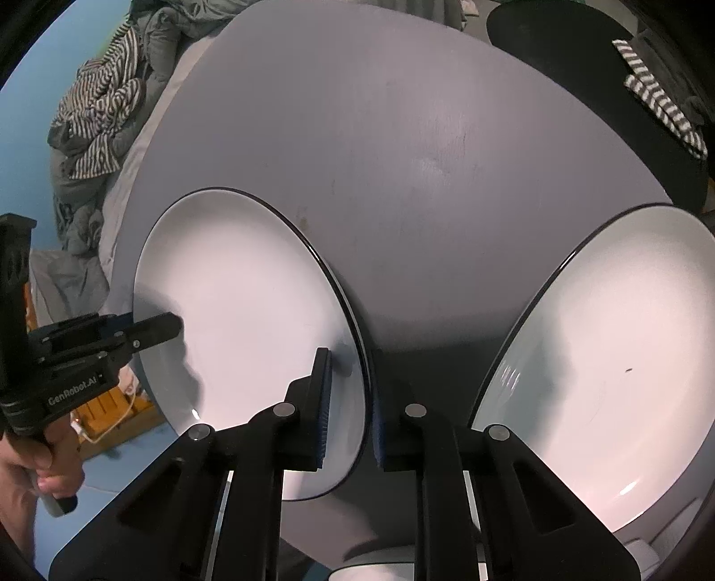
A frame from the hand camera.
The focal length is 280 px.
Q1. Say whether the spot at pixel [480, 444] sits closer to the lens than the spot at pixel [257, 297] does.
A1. yes

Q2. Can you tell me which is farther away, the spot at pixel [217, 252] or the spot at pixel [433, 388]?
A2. the spot at pixel [217, 252]

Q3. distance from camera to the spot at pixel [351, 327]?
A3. 10.6 centimetres

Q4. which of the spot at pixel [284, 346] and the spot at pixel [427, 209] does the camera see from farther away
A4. the spot at pixel [284, 346]

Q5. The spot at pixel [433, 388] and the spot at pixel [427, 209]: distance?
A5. 7.8 centimetres

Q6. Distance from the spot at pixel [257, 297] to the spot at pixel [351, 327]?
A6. 5.5 centimetres

